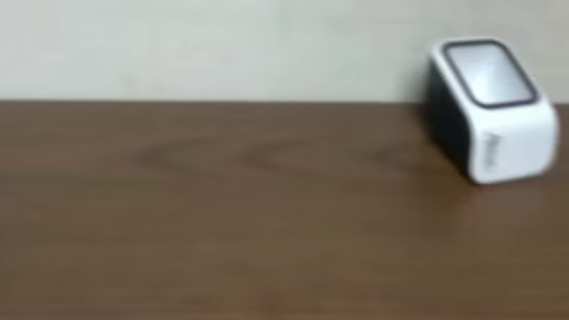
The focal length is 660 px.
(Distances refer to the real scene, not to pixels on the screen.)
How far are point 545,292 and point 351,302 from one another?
13.8cm

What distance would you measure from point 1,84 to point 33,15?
7.5 centimetres

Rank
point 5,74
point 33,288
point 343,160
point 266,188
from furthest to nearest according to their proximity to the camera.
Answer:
point 5,74
point 343,160
point 266,188
point 33,288

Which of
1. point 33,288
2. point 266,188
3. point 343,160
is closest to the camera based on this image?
point 33,288

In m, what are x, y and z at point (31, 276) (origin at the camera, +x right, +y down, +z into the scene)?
(-0.158, 0.074, 0.450)

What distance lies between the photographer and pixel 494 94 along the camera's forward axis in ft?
1.820

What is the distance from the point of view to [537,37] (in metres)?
0.648

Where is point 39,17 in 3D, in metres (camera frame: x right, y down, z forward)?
(-0.207, -0.123, 0.605)

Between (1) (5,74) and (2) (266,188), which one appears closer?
(2) (266,188)

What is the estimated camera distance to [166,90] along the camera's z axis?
64.9cm

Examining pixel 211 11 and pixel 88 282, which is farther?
pixel 211 11

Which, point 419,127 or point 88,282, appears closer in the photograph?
point 88,282

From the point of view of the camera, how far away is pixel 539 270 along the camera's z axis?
462 millimetres

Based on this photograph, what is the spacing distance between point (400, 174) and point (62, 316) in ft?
0.931

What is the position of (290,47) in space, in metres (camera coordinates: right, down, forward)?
(0.008, -0.107, 0.635)

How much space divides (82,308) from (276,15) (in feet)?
1.038

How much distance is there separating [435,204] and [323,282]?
0.132 m

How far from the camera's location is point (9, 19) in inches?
23.79

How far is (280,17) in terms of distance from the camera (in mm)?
619

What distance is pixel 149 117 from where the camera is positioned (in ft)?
2.047

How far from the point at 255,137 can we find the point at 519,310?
0.278 meters

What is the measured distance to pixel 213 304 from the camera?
431 millimetres

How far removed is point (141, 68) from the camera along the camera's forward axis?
0.635m
